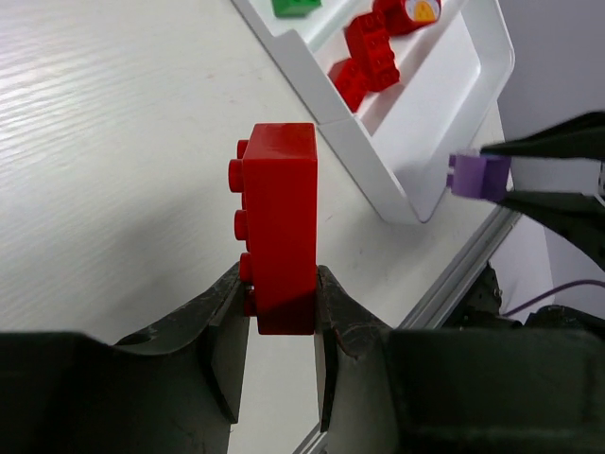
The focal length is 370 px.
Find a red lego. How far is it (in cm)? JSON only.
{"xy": [274, 169], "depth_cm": 9.6}
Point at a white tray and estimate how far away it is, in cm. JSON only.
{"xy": [393, 146], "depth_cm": 36.9}
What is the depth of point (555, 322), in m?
0.385
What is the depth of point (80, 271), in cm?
21.0
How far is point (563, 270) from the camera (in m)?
0.651
